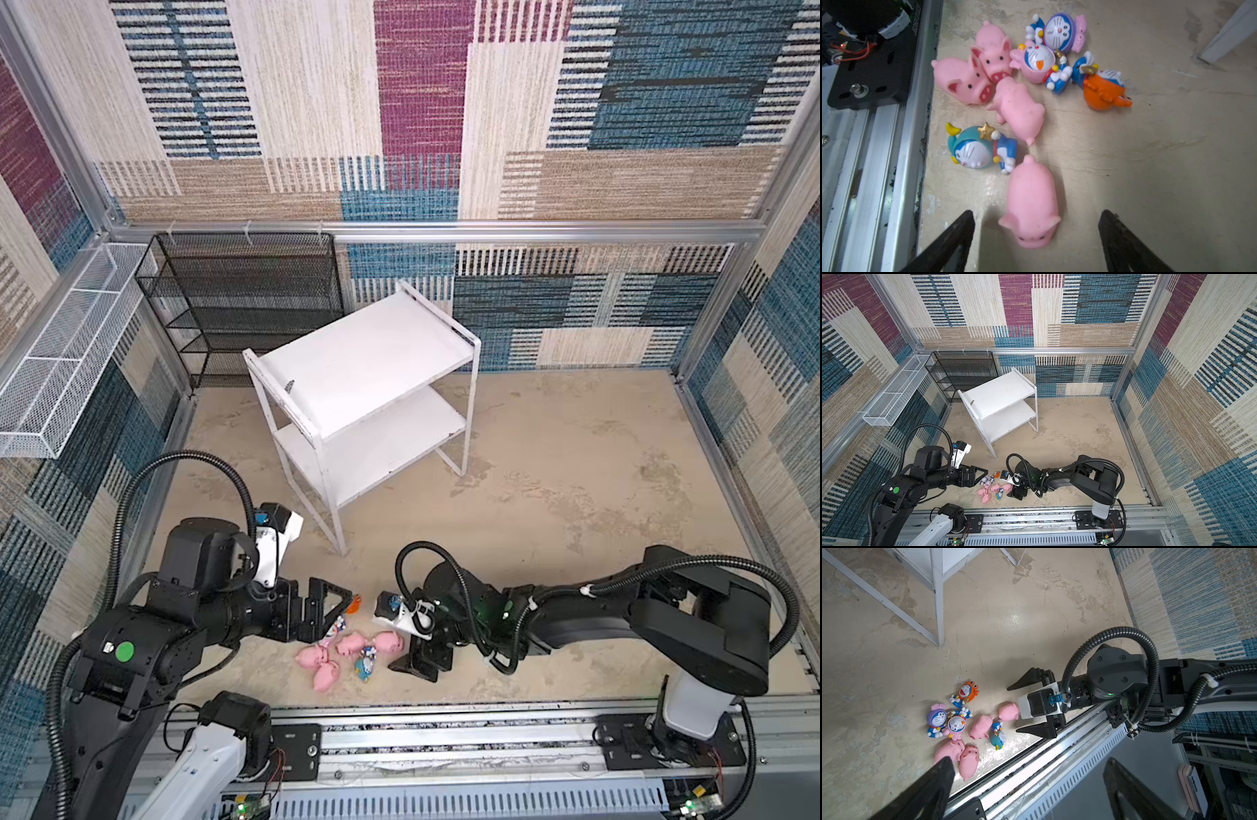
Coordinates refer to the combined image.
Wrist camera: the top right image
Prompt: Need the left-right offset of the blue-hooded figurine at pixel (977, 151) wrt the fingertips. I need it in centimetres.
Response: left 3.7

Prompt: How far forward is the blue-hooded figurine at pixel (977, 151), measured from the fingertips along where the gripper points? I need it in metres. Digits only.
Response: 0.023

